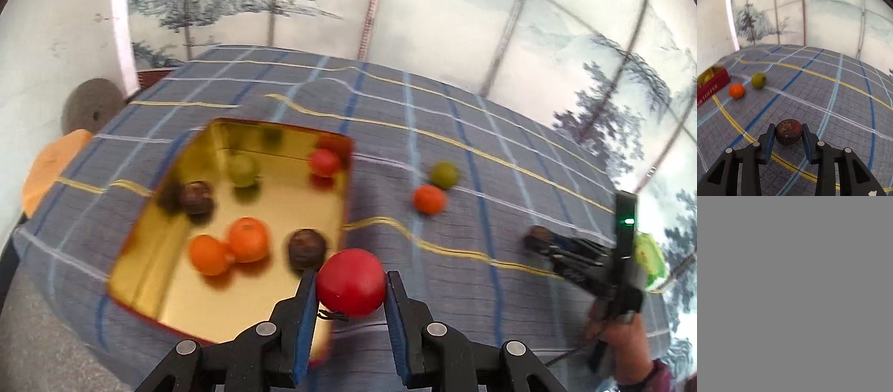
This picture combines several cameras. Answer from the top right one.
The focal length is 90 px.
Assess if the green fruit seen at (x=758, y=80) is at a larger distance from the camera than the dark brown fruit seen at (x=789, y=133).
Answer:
yep
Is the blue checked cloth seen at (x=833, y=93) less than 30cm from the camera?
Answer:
yep
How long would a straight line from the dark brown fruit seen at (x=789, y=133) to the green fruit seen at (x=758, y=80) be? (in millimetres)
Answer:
143mm
